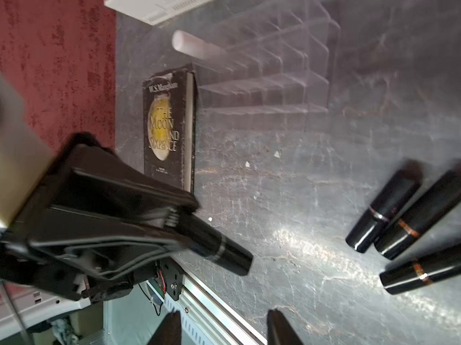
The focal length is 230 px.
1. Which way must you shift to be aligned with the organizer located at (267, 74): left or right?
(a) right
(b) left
a
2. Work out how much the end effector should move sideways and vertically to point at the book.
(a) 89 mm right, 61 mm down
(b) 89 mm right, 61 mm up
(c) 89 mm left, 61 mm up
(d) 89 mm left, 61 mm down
c
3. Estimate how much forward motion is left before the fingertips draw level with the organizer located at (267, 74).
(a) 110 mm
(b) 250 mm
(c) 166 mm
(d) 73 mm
b
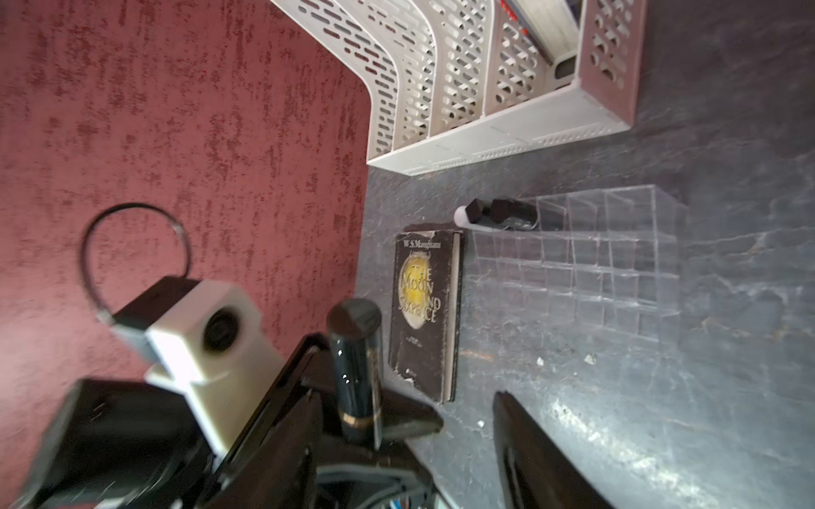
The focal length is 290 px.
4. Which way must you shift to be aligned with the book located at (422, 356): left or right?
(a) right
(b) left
a
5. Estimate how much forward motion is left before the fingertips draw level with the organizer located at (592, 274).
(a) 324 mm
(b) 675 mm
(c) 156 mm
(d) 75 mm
c
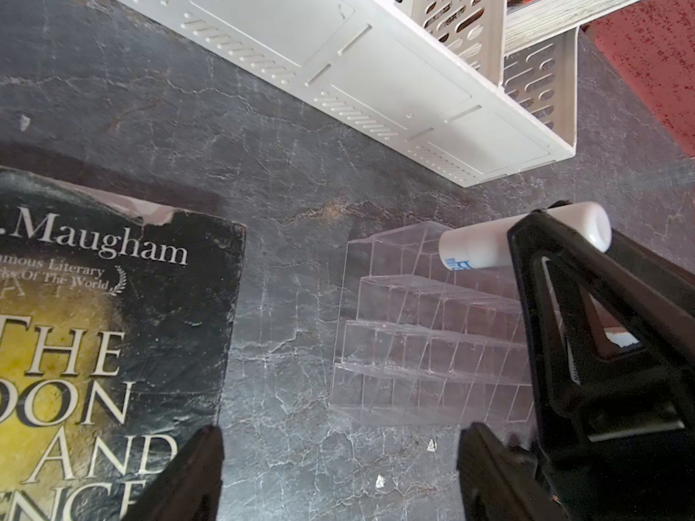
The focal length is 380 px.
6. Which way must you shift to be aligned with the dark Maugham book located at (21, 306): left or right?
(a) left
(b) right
a
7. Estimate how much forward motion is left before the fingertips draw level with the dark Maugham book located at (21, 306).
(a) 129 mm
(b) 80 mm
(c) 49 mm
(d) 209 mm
c
